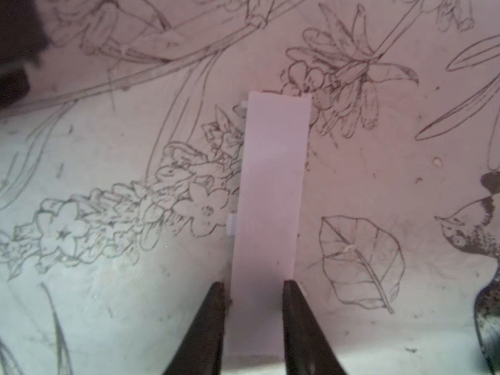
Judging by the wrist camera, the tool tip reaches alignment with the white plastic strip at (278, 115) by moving up.
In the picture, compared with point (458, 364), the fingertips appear higher.
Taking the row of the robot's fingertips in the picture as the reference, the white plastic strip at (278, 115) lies above it.
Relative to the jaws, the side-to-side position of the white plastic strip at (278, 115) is 0.8 cm right.
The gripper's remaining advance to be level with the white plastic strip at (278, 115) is 2.7 cm.
